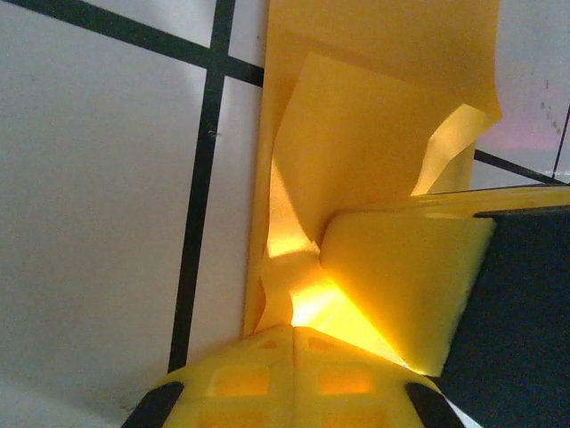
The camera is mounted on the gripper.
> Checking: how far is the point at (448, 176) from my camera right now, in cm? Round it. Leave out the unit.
13
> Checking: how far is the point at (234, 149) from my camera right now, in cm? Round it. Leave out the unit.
8
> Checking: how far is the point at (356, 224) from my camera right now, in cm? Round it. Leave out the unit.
9
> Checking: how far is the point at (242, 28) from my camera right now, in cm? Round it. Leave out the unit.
7
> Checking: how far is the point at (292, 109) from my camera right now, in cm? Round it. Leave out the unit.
8
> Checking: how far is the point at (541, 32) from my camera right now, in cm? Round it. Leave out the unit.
15
